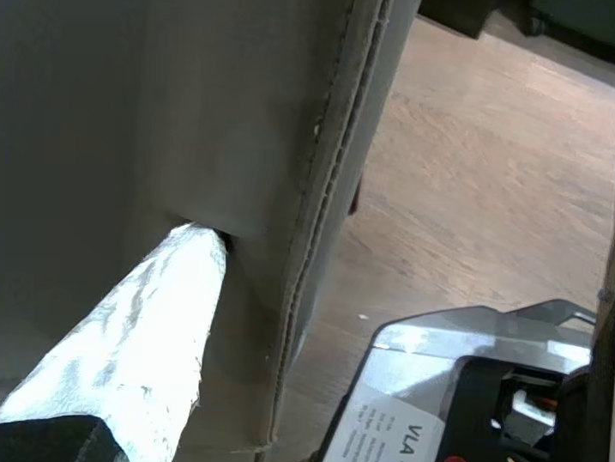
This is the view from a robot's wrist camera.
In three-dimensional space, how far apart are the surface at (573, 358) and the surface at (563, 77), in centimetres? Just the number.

99.9

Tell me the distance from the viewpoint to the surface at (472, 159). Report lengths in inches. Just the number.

44.9

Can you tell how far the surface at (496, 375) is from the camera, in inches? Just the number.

22.5

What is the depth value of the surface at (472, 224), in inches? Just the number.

41.2

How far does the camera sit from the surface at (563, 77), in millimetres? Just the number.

1344

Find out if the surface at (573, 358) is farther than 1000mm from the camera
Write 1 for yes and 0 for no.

0

